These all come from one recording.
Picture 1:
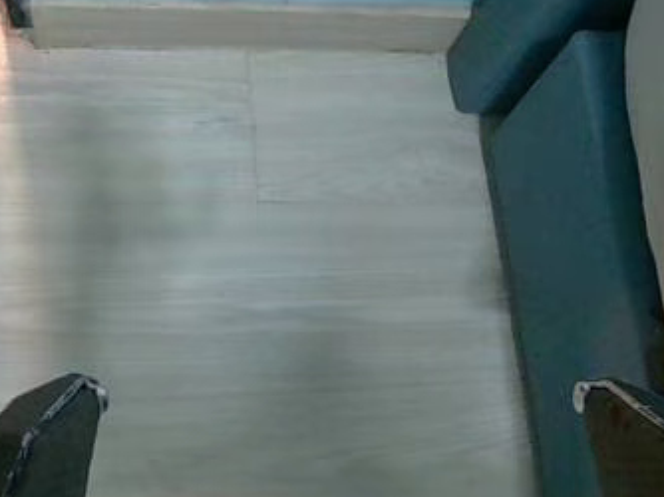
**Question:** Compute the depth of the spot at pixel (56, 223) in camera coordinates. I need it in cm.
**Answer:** about 76 cm

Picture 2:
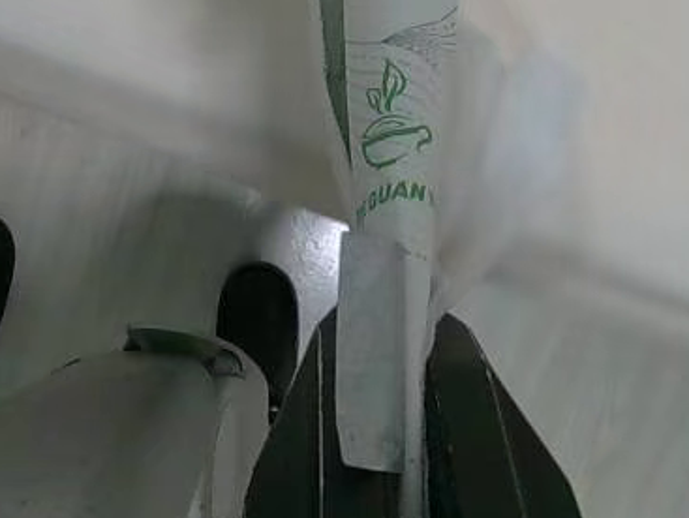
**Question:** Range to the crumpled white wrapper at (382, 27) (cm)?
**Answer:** about 9 cm

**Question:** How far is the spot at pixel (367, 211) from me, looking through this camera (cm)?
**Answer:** about 8 cm

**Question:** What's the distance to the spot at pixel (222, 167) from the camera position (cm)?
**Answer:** about 17 cm

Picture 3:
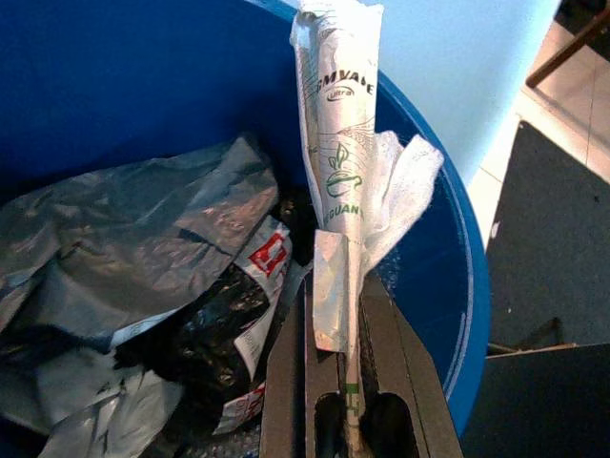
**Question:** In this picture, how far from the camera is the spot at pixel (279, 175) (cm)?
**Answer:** about 31 cm

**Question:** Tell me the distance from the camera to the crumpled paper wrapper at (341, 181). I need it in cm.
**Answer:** about 10 cm

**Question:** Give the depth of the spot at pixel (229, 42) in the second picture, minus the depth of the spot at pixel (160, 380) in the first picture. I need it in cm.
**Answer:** -57 cm

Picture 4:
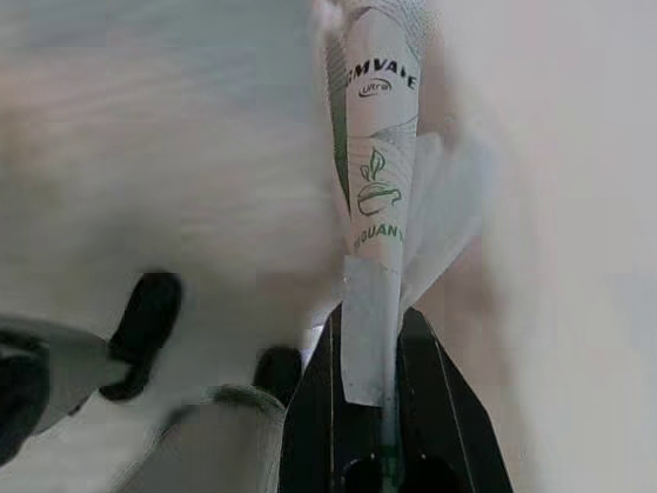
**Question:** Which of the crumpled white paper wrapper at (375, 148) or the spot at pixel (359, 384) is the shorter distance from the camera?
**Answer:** the spot at pixel (359, 384)

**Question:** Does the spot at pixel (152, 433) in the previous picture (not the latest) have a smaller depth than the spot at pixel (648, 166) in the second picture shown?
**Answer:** nope

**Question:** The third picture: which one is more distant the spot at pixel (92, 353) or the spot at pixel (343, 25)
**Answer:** the spot at pixel (92, 353)

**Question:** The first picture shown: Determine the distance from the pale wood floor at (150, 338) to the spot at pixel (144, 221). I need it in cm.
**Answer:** about 12 cm

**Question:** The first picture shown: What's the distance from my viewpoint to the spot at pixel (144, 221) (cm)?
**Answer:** about 78 cm

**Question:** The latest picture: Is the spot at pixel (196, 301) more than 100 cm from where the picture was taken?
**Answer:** nope

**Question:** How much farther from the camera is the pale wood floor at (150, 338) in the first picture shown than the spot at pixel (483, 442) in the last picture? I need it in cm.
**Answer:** 68 cm

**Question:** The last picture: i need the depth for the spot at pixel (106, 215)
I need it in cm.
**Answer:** about 78 cm

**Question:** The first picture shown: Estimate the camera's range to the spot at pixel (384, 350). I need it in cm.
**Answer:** about 79 cm

